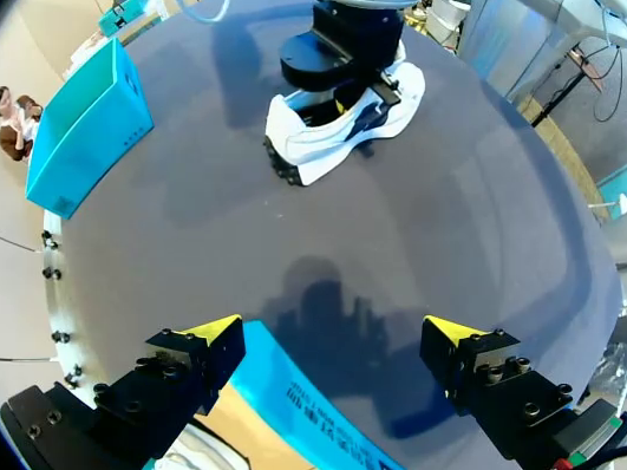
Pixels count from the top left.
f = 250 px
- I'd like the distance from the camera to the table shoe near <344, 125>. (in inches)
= 10.7
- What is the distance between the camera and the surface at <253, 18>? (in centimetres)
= 47.3
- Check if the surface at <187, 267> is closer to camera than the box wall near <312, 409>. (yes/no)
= no
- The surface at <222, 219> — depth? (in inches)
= 13.0
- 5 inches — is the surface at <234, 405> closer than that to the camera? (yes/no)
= no
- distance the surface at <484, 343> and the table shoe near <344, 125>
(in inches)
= 10.5
